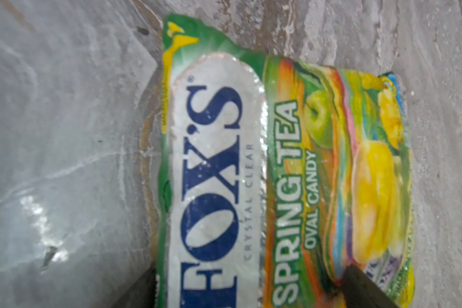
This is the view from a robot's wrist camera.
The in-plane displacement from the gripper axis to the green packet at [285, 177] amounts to 1.4 centimeters right and 4.2 centimeters up.
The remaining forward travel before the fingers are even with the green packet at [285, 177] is 0.9 centimeters.
